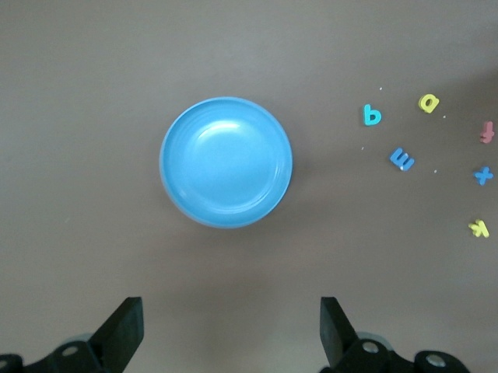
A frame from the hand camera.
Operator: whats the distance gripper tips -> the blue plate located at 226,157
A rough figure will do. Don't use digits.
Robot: Thirty-two centimetres.
